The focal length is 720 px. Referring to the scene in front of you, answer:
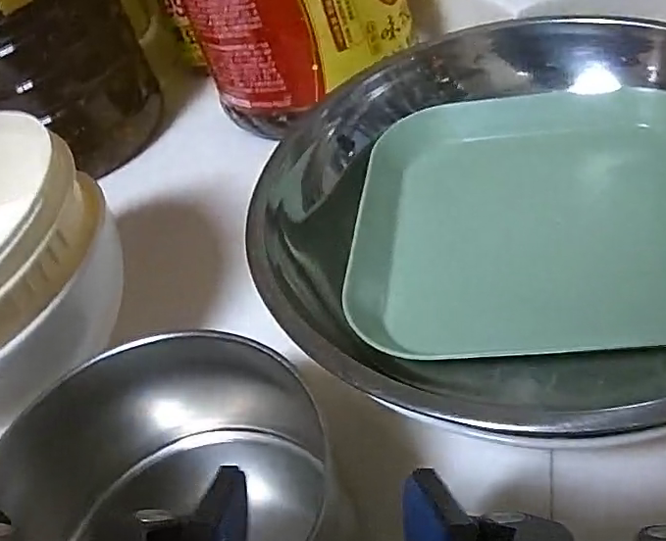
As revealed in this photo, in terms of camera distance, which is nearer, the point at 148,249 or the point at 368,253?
the point at 368,253

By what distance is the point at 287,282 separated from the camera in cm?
22.9

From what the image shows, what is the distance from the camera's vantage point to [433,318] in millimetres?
241

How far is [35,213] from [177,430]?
8.3cm

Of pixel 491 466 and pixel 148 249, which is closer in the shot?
pixel 491 466

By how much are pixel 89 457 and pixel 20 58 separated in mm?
251

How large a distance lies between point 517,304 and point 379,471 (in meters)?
0.072

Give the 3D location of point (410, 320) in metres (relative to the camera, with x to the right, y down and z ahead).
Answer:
(0.026, 0.017, 0.241)

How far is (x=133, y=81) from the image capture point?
1.343ft

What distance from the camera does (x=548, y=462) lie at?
0.689 ft

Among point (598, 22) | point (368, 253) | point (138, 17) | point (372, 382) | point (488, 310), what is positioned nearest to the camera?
point (372, 382)

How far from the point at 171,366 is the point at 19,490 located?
5.7cm

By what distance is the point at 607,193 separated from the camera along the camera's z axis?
0.265 metres

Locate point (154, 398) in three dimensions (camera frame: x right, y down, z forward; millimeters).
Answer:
(-51, 36, 202)

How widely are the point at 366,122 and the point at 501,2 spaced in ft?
0.312

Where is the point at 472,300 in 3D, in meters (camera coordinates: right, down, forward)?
(0.047, 0.010, 0.245)

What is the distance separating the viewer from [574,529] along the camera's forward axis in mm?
191

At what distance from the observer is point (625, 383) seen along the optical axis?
0.593ft

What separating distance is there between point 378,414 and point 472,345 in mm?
40

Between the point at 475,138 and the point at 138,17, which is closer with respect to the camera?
the point at 475,138

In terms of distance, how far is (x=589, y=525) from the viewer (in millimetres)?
190

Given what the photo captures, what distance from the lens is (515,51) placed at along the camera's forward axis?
0.988ft

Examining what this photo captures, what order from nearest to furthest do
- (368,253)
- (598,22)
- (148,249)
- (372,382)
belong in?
(372,382) → (368,253) → (598,22) → (148,249)
